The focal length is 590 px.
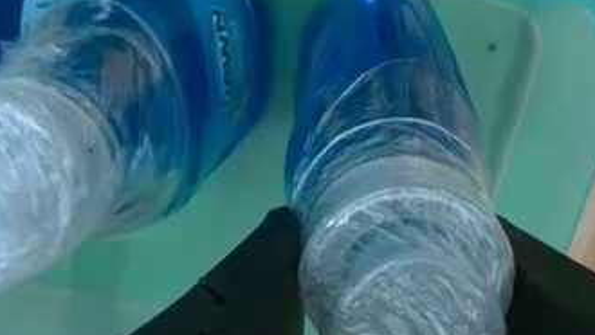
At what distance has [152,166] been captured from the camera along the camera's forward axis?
13.2 centimetres

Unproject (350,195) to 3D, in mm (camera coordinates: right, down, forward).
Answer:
(8, 4, 90)

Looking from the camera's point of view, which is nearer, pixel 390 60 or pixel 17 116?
pixel 17 116

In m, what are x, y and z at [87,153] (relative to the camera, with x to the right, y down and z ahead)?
(-0.035, -0.002, 0.102)

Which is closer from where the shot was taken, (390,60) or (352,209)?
(352,209)

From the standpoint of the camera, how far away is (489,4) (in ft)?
0.750

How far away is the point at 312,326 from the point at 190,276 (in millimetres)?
200

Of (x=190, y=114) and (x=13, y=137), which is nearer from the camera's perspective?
(x=13, y=137)

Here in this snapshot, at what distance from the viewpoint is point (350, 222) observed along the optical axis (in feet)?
0.285

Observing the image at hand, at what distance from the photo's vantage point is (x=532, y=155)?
0.808 feet

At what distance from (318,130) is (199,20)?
0.067m

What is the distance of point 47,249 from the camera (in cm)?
9.5

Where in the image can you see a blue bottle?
(384, 134)

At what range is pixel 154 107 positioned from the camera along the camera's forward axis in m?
0.134

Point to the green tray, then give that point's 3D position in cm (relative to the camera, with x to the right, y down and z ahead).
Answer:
(577, 80), at (11.8, -3.7, 23.4)

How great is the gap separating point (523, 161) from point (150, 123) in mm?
176

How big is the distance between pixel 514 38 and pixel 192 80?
0.143m

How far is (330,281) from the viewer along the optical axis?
0.086 meters

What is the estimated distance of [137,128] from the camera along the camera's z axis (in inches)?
4.90
